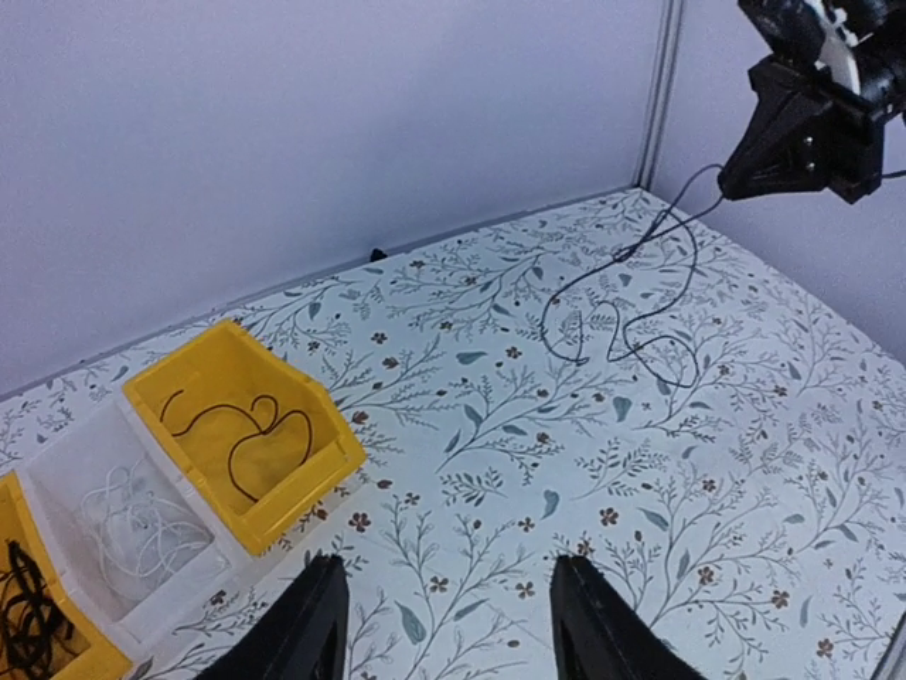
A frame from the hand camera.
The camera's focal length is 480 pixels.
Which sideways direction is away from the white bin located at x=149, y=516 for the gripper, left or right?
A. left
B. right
B. right
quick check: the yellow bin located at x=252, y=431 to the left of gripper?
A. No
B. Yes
B. Yes
